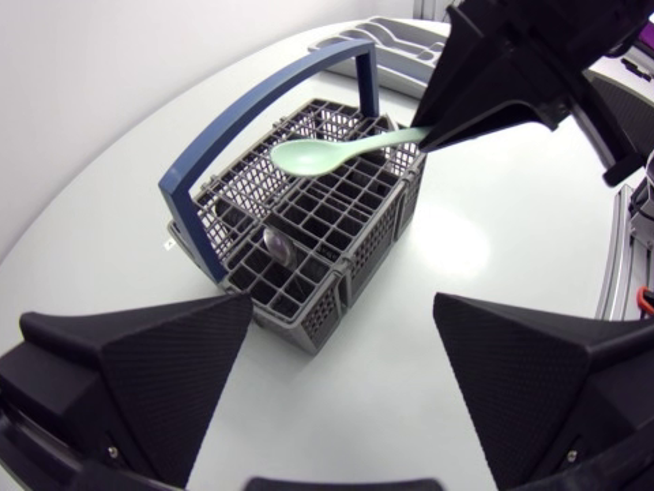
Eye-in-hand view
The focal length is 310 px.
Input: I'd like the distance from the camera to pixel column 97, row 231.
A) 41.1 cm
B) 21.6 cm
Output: A
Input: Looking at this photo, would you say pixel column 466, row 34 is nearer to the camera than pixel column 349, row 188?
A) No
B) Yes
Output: B
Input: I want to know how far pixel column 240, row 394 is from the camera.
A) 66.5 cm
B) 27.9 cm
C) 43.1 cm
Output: B
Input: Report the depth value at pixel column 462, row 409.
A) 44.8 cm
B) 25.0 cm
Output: B
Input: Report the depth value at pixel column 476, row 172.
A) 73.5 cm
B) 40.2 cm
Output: B
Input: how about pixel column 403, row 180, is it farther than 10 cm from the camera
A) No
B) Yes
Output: B
